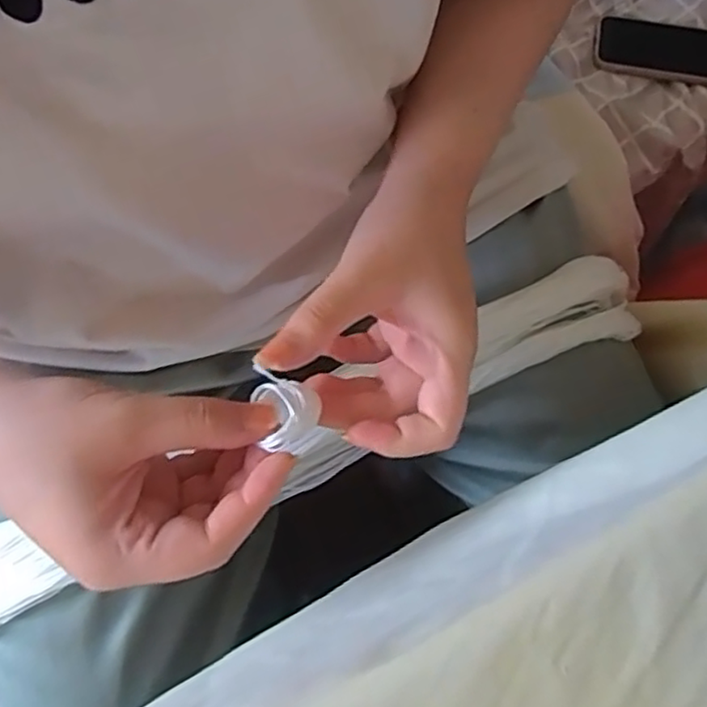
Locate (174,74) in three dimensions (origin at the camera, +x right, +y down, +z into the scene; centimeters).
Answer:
(-7.1, -11.1, 23.6)

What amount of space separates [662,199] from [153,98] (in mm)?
553

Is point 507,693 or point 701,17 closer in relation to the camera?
point 507,693

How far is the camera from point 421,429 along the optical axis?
0.922 feet

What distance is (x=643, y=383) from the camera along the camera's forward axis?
1.444 feet

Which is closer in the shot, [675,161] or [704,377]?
[704,377]

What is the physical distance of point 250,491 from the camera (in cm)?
26.5

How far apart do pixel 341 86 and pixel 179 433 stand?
160mm

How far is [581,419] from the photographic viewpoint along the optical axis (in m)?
0.411

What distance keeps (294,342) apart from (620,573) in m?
0.139

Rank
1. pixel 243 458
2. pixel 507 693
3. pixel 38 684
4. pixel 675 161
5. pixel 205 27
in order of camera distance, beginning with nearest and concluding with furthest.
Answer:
pixel 507 693 < pixel 205 27 < pixel 243 458 < pixel 38 684 < pixel 675 161

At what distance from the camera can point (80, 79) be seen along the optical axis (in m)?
0.226

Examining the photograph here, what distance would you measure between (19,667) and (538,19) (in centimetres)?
45.3

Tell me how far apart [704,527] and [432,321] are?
0.125 meters

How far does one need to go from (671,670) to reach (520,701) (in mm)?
42

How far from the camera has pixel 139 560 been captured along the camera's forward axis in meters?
0.254

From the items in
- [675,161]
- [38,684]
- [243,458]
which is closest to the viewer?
[243,458]

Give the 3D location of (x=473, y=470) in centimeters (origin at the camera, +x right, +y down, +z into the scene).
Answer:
(8.1, 7.2, 45.0)

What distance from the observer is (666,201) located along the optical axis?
622 mm

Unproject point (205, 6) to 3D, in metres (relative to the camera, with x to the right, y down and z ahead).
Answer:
(-0.055, -0.129, 0.216)

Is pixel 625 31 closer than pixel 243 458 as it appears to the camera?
No

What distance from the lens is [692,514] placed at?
7.62 inches

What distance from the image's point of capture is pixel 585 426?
40.7 centimetres
